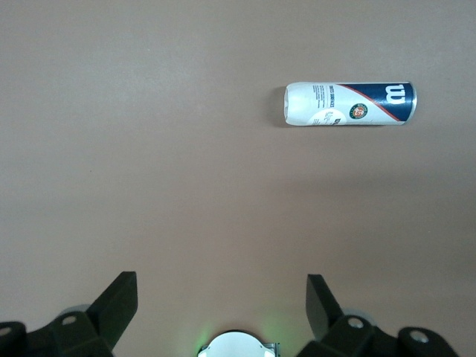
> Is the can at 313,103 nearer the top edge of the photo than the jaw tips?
Yes.
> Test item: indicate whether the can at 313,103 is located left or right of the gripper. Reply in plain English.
Relative to the gripper, the can at 313,103 is on the right.
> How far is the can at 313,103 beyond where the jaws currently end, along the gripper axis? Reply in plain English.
The can at 313,103 lies ahead of the gripper tips, along the gripper axis, by 13.0 in.
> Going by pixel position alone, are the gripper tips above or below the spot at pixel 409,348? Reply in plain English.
In the image, the gripper tips are above the spot at pixel 409,348.
